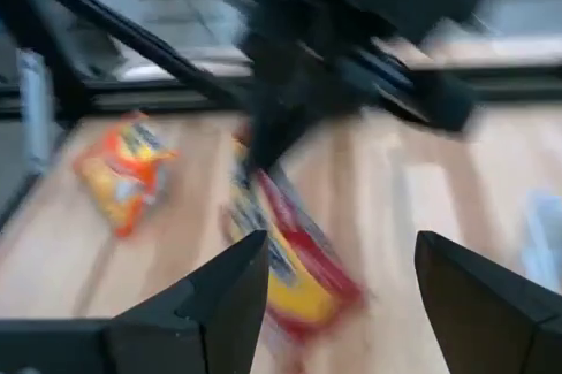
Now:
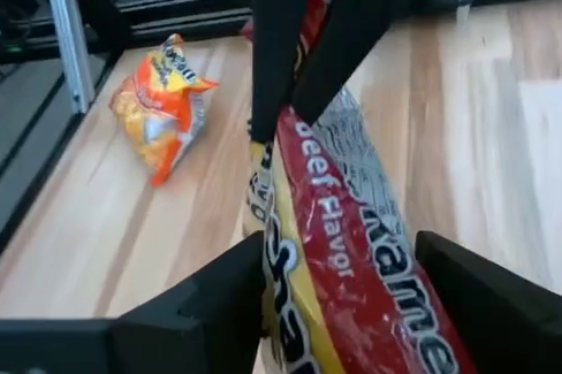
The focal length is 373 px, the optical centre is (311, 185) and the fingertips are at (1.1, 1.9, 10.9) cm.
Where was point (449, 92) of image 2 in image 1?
[357, 168]
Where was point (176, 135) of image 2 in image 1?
[141, 196]
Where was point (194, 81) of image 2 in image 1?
[159, 152]
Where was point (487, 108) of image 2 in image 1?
[384, 181]
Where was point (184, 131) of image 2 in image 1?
[149, 194]
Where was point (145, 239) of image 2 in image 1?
[110, 284]
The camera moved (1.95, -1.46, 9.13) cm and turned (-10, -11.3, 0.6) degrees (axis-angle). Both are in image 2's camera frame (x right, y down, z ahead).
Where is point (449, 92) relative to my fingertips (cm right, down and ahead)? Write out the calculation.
Same point in image 1: (357, 168)
Lens distortion: small
With the camera's turn undone = (357, 168) rotated by (10, 11.3, -0.6) degrees = (436, 98)
Parallax in x = 436 − 449 = -13 px
Pixels from centre = 436 − 311 = 125 px
Depth = (focal length × move right − pixels from centre × move ahead) ÷ parallax = (373 × 1.95 − 125 × 9.13) ÷ (-13) = (727.35 − 1141.25) ÷ (-13) = -413.9 ÷ (-13) = 31.8 cm
Right of the camera = (x − centre x) × depth ÷ focal length = (449 − 311) × 31.8 ÷ 373 = 11.8 cm
Down from the camera = (y − centre y) × depth ÷ focal length = (92 − 185) × 31.8 ÷ 373 = -7.9 cm
From the fingertips = (right, down, depth) − fingertips = (11.8, -7.9, 31.8) − (1.1, 1.9, 10.9) = (10.7, -9.8, 20.9) cm
Would closing now pinch that exact spot? no
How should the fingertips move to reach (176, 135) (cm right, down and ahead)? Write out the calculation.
Same point in image 1: (141, 196)
Lens distortion: small
With the camera's turn undone = (141, 196) rotated by (10, 11.3, -0.6) degrees = (222, 133)
Parallax in x = 222 − 176 = 46 px
Pixels from centre = 222 − 311 = -89 px
Depth = (focal length × move right − pixels from centre × move ahead) ÷ parallax = (373 × 1.95 − (-89) × 9.13) ÷ 46 = (727.35 − (-812.57)) ÷ 46 = 1539.92 ÷ 46 = 33.5 cm
Right of the camera = (x − centre x) × depth ÷ focal length = (176 − 311) × 33.5 ÷ 373 = -12.1 cm
Down from the camera = (y − centre y) × depth ÷ focal length = (135 − 185) × 33.5 ÷ 373 = -4.5 cm
From the fingertips = (right, down, depth) − fingertips = (-12.1, -4.5, 33.5) − (1.1, 1.9, 10.9) = (-13.2, -6.4, 22.6) cm
Would closing now pinch that exact spot? no
